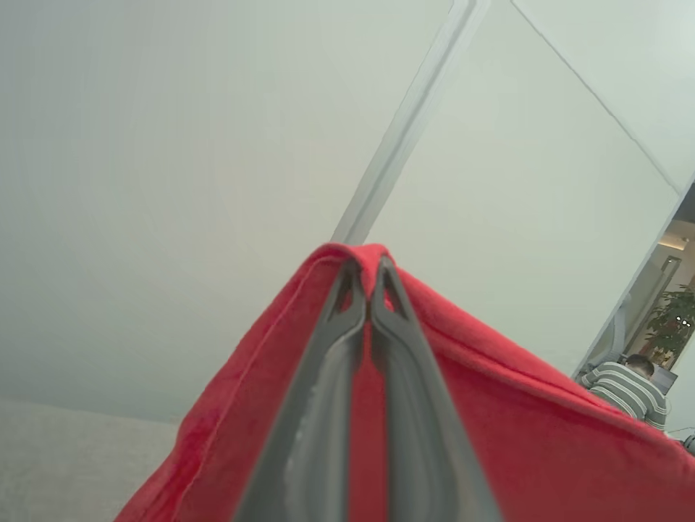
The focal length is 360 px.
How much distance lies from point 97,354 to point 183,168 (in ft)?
1.220

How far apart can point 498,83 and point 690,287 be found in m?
3.946

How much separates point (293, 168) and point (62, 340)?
50.3 centimetres

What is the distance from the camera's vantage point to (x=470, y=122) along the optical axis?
765mm

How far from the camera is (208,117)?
57.9cm

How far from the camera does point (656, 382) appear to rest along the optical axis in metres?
2.614

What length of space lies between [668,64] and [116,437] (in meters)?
1.506

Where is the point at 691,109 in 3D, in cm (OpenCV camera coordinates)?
(109.9, -48.2, 104.6)

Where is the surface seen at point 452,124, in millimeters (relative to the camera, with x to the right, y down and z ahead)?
(226, -296, 750)

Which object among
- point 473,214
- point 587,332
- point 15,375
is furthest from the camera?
point 587,332

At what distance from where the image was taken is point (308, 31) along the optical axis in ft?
1.925

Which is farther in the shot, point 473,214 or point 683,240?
point 683,240

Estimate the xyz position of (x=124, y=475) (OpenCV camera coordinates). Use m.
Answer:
(-0.217, 0.209, 0.345)

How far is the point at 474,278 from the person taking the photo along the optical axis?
36.54 inches

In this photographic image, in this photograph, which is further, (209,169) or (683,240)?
(683,240)

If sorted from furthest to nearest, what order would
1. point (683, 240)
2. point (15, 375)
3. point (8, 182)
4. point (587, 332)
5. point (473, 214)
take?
point (683, 240) > point (587, 332) > point (473, 214) > point (15, 375) > point (8, 182)

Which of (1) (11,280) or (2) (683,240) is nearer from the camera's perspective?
(1) (11,280)

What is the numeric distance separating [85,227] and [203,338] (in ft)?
0.934

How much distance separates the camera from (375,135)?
69.6cm

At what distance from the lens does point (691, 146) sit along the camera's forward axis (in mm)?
1108

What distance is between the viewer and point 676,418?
281.2 cm

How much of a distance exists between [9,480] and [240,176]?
488 mm

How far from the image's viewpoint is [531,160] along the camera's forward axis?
867mm
